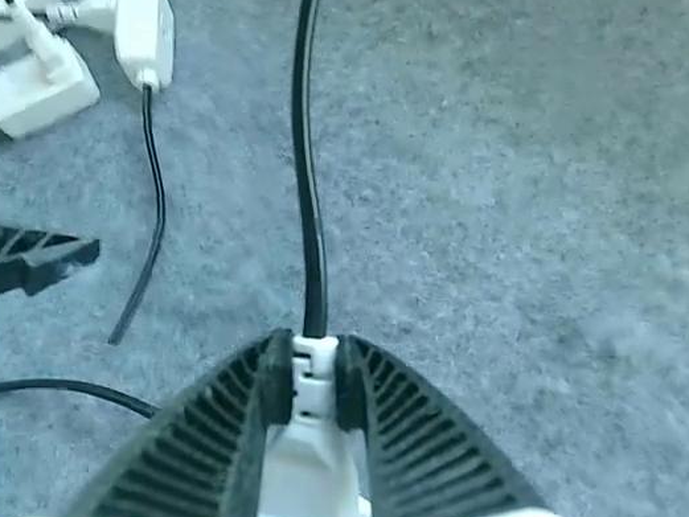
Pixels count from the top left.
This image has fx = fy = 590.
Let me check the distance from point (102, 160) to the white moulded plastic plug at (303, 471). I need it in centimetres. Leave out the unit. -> 21.1
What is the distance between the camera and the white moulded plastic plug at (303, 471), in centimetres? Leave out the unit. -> 12.5
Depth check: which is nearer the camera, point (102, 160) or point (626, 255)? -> point (626, 255)
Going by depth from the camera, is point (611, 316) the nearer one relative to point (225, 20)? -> Yes.
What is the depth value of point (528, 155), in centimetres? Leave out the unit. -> 26.2
